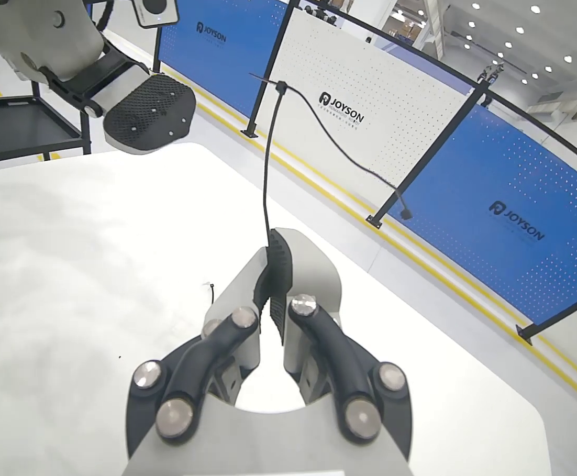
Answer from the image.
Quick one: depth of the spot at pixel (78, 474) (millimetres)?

189

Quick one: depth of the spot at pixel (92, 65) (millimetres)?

140

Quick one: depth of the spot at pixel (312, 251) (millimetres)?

105

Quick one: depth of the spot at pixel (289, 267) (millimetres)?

101

